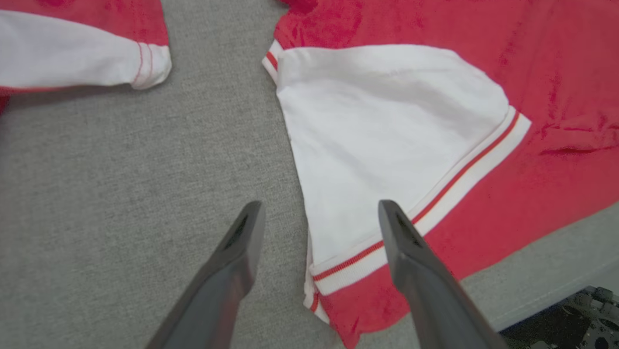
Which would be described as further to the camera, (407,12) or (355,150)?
(407,12)

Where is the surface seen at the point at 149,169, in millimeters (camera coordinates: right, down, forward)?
(-87, -2, 160)

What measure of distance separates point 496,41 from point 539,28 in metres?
0.04

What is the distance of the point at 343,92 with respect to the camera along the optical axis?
6.72 inches

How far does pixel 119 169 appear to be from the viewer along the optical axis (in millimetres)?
158

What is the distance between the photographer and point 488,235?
0.568 feet

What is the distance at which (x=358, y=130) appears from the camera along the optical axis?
0.553 feet

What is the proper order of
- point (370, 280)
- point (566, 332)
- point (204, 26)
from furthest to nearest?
point (566, 332)
point (204, 26)
point (370, 280)

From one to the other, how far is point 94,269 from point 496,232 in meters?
0.23

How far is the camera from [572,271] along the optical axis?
0.617 feet

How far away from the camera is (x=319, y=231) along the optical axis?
0.16 meters

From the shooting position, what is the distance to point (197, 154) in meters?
0.17

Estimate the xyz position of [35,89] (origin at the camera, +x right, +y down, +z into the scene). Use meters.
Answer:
(-0.136, -0.042, 0.146)

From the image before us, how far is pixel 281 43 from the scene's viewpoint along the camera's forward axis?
0.18 m

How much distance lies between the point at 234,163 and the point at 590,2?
11.95 inches

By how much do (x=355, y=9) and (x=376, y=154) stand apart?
0.10 meters

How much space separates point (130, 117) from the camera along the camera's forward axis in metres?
0.16

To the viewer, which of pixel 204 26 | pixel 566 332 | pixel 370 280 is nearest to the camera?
pixel 370 280

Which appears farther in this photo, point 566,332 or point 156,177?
point 566,332

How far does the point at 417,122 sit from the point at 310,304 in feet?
0.41

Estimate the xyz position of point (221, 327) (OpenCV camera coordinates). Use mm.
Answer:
(-21, 37, 68)

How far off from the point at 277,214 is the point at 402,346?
111 millimetres
